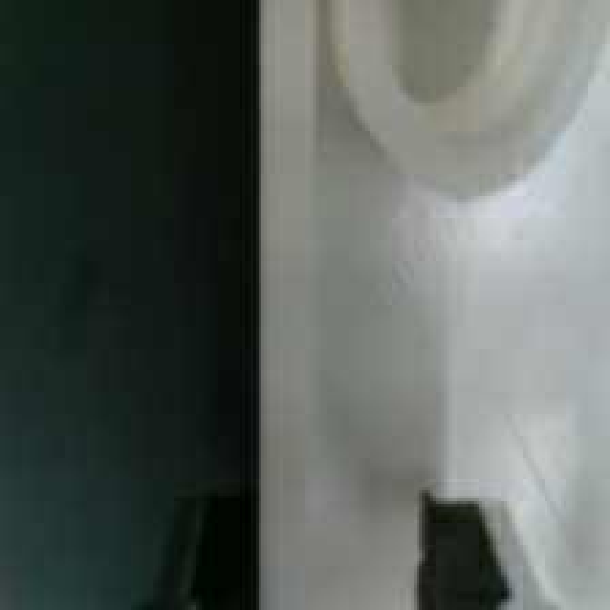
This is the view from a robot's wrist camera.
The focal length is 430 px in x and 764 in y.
Prompt: dist the round raised socket seen at (437, 96) to the slab seen at (355, 328)?
Response: 3.0 centimeters

Prompt: How far away does the slab seen at (355, 328) sit from the point where this was shot?
Response: The slab seen at (355, 328) sits about 8.9 centimeters away.

Prompt: Give the depth of the round raised socket seen at (437, 96) relative to the camera.
Response: The round raised socket seen at (437, 96) sits about 8.1 centimeters away.

Prompt: Let me know the depth of the spot at pixel (385, 461).
Response: The camera is 9.4 centimeters from the spot at pixel (385, 461).

